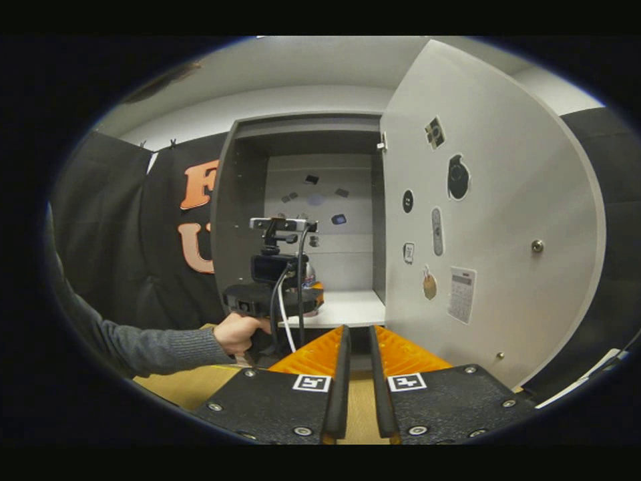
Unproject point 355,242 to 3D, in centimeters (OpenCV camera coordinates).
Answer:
(13.5, 0.7, 77.8)

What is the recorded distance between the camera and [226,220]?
0.471 m

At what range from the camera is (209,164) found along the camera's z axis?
0.856 metres

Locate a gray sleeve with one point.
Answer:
(148, 347)

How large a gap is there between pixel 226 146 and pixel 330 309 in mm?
594

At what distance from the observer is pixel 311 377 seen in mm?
67

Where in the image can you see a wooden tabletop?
(185,384)

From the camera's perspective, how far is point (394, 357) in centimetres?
8.8

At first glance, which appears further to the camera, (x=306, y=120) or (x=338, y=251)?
(x=338, y=251)

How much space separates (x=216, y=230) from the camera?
0.427 meters

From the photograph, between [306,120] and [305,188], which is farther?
[305,188]

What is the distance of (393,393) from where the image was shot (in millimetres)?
50

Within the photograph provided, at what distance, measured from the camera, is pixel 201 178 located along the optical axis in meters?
0.853

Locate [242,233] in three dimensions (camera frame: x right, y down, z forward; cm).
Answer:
(-23.8, -2.8, 57.2)

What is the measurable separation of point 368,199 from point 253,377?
777 mm

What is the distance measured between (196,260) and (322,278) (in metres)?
0.674

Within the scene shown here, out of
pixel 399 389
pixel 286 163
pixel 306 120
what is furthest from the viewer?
pixel 286 163

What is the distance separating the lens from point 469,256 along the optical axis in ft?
0.489

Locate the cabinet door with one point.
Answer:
(495, 234)

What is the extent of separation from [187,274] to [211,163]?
66.2cm
